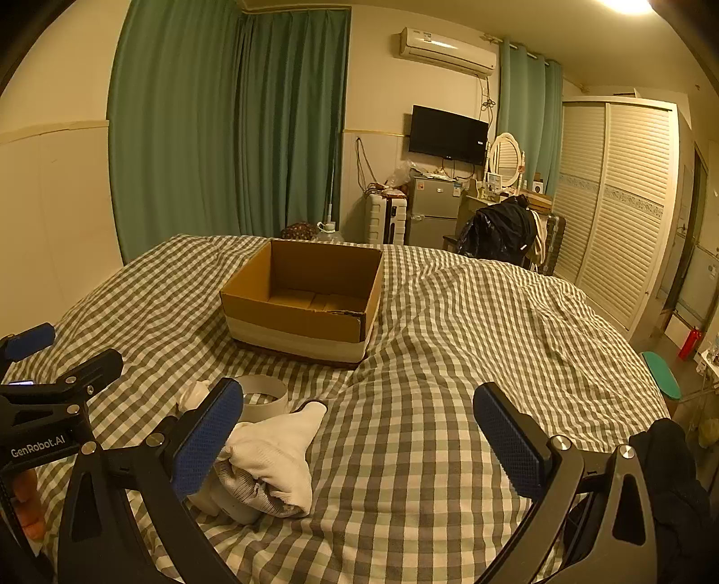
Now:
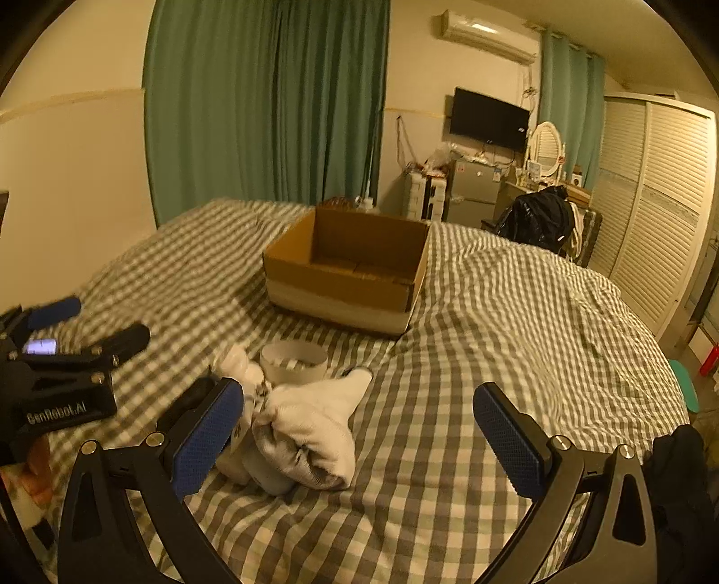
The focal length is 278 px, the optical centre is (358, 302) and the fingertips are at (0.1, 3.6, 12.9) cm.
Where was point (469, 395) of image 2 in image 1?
[419, 421]
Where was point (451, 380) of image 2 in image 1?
[402, 408]
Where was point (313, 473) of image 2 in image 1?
[271, 503]
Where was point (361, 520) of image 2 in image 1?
[321, 544]
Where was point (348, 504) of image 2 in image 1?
[308, 530]
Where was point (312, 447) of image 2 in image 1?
[268, 480]
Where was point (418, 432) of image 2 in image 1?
[369, 461]
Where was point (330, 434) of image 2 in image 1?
[283, 468]
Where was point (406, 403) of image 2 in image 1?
[358, 433]
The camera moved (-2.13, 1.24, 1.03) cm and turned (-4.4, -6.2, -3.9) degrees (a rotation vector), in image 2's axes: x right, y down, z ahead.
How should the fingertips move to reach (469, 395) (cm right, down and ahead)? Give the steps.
Match in image 1: (419, 421)
Lens distortion: too large to triangulate
Depth ~ 19.3 cm
Right of the camera ~ 8.6 cm
Down from the camera ~ 7.2 cm
Offset = (right, down, depth) - fingertips = (8.6, 7.2, 19.3) - (0.1, 3.6, 12.9) = (8.5, 3.6, 6.4) cm
Would closing now pinch that exact spot? no
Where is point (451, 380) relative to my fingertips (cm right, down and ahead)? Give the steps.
Match in image 1: (402, 408)
Lens distortion: too large to triangulate
Depth ~ 21.6 cm
Right of the camera ~ 7.7 cm
Down from the camera ~ 6.5 cm
Offset = (right, down, depth) - fingertips = (7.7, 6.5, 21.6) - (0.1, 3.6, 12.9) = (7.6, 2.9, 8.7) cm
Would closing now pinch that exact spot? no
